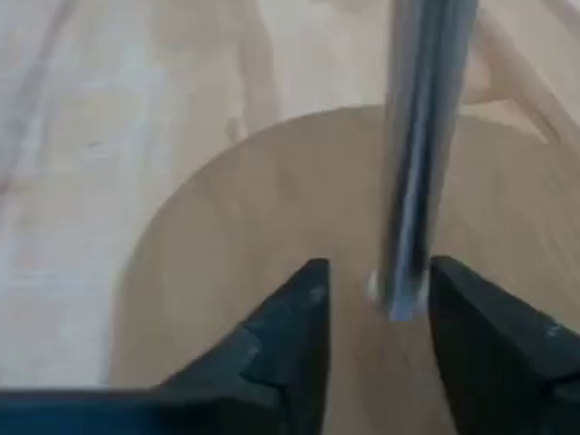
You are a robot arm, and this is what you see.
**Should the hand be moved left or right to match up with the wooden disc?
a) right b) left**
a)

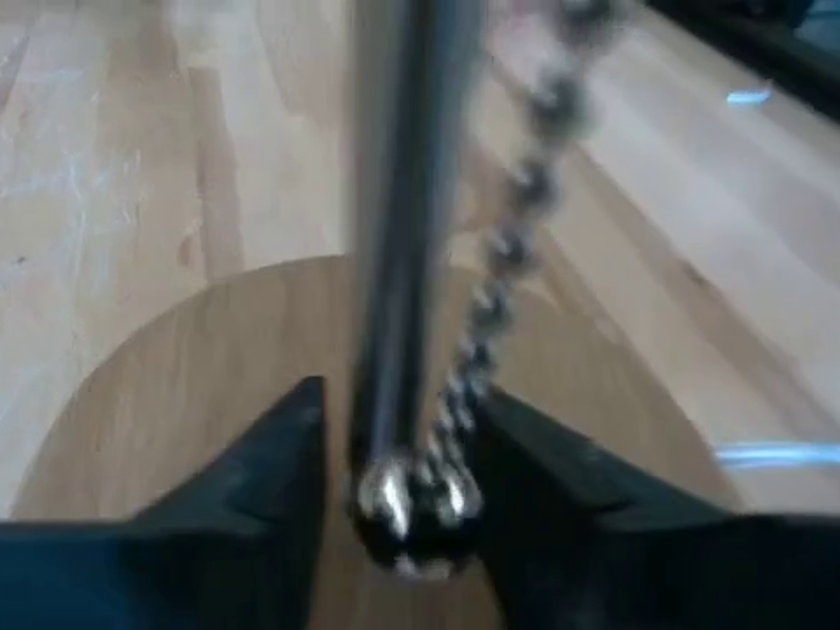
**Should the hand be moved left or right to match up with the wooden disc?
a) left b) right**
a)

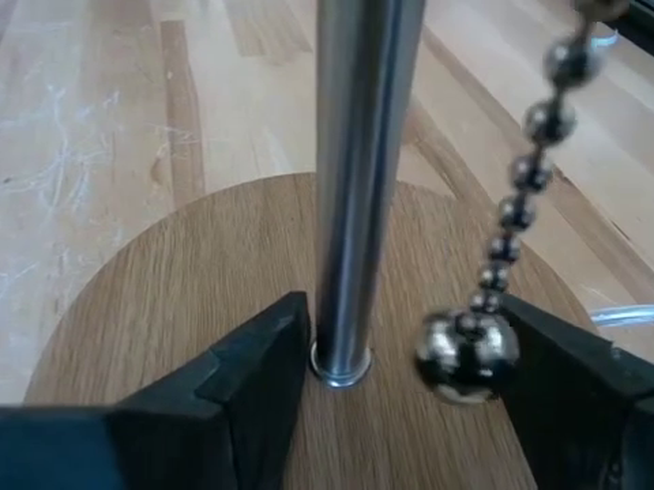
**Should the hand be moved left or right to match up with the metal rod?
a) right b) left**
b)

